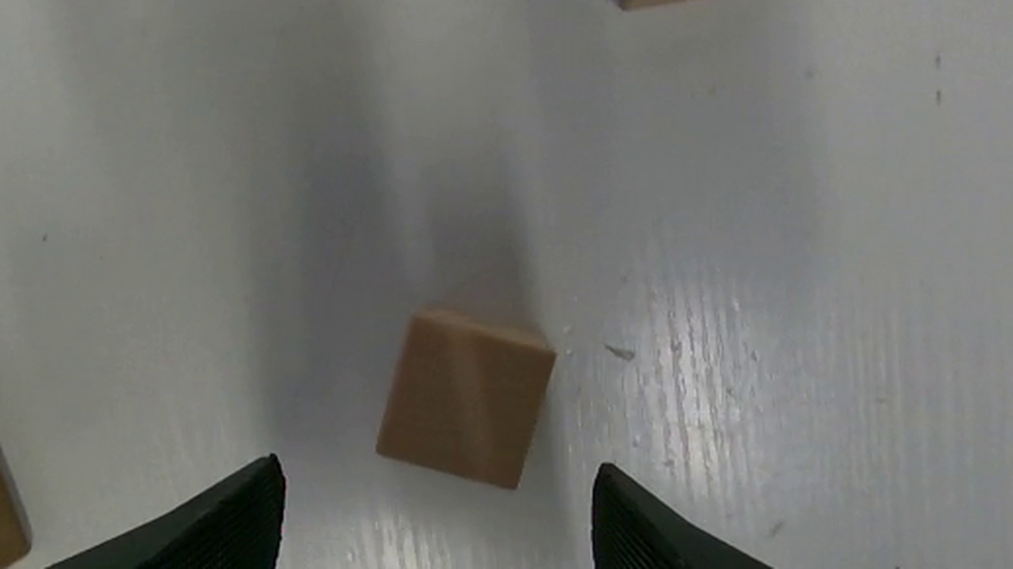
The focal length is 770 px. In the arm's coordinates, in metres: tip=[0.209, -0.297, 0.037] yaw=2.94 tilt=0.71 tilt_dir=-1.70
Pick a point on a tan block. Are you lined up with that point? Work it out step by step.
Tan block: pixel (470, 382)
Going straight down, the gripper lands at: (435, 473)
Gap right in the image ≈ 0.006 m
Gap up in the image ≈ 0.019 m
Image right, in the arm's axes = (cos(yaw), sin(yaw)) = (cos(2.94), sin(2.94)) = (-0.980, 0.200)
Image up, in the arm's axes = (-sin(yaw), cos(yaw)) = (-0.200, -0.980)
Move = gap right × image right + gap up × image up = 0.006 × (-0.980, 0.200) + 0.019 × (-0.200, -0.980) = (-0.010, -0.017) m
Target = tip + move = (0.209, -0.297) + (-0.010, -0.017) = (0.199, -0.314) m
Distance to move = √((-0.010)² + (-0.017)²) = 0.01972 m
Lined up (within 0.02 m)? 0.01972 < 0.02, so yes
